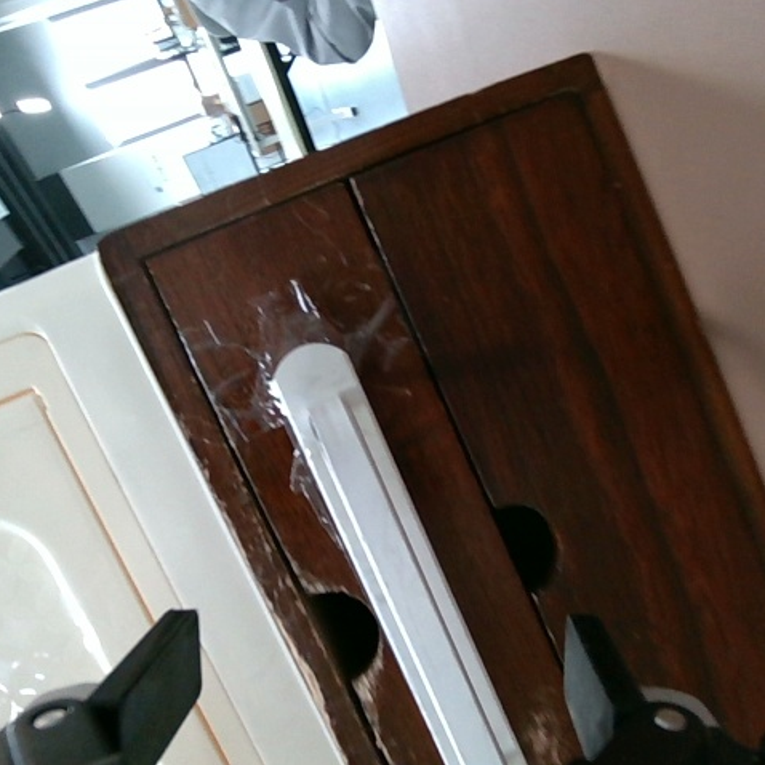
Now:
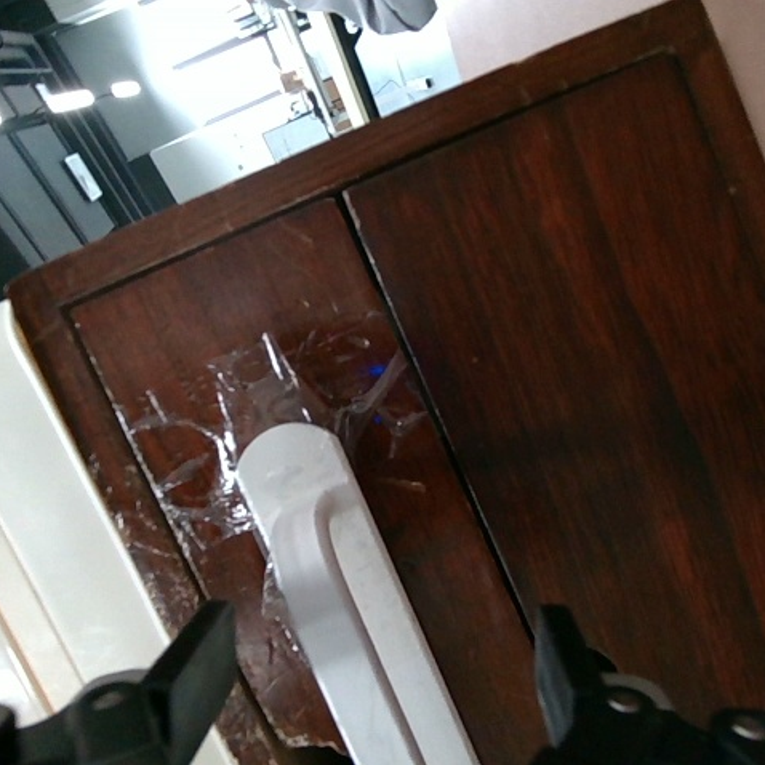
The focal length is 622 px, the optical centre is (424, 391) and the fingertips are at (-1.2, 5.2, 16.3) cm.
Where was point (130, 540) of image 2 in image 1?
[190, 434]
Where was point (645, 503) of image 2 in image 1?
[566, 401]
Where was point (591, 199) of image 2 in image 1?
[523, 189]
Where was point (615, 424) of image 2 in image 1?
[543, 346]
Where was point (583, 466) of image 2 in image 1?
[522, 376]
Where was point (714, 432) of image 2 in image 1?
[611, 351]
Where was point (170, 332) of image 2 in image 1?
[222, 277]
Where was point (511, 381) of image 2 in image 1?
[471, 315]
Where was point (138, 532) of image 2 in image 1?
[196, 428]
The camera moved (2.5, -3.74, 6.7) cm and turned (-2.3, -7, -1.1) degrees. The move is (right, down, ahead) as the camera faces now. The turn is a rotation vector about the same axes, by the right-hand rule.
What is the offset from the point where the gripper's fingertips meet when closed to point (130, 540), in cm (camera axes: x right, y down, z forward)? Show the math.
Same point in image 1: (190, 434)
Lens distortion: small
Corrected for the turn = (190, 434) rotated by (2.3, 7, 1.1) degrees = (273, 404)
Disparity in x = 273 - 130 = 143 px
Pixels from centre = 273 - 424 = -151 px
Depth = (focal length * move right - pixels from centre * move ahead) / disparity = (622 * 2.5 - (-151) * 6.7) / 143 = (1555 - (-1011.7)) / 143 = 2566.7 / 143 = 17.9 cm
Right of the camera = (x - centre x) * depth / focal length = (130 - 424) * 17.9 / 622 = -8.5 cm
Down from the camera = (y - centre y) * depth / focal length = (540 - 391) * 17.9 / 622 = 4.3 cm
From the fingertips = (right, down, depth) - fingertips = (-8.5, 4.3, 17.9) - (-1.2, 5.2, 16.3) = (-7.3, -0.9, 1.6) cm
Between the fingers? no
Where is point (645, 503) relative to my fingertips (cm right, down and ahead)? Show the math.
Same point in image 1: (566, 401)
Lens distortion: small
Corrected for the turn = (566, 401) rotated by (2.3, 7, 1.1) degrees = (649, 379)
Disparity in y = 379 - 503 = -124 px
Pixels from centre = 379 - 391 = -12 px
Depth = (focal length * move down - pixels from centre * move ahead) / disparity = (622 * (-3.74) - (-12) * 6.7) / (-124) = (-2326.28 - (-80.4)) / (-124) = -2245.88 / (-124) = 18.1 cm
Right of the camera = (x - centre x) * depth / focal length = (645 - 424) * 18.1 / 622 = 6.4 cm
Down from the camera = (y - centre y) * depth / focal length = (503 - 391) * 18.1 / 622 = 3.3 cm
From the fingertips = (right, down, depth) - fingertips = (6.4, 3.3, 18.1) - (-1.2, 5.2, 16.3) = (7.6, -1.9, 1.8) cm
Between the fingers? no
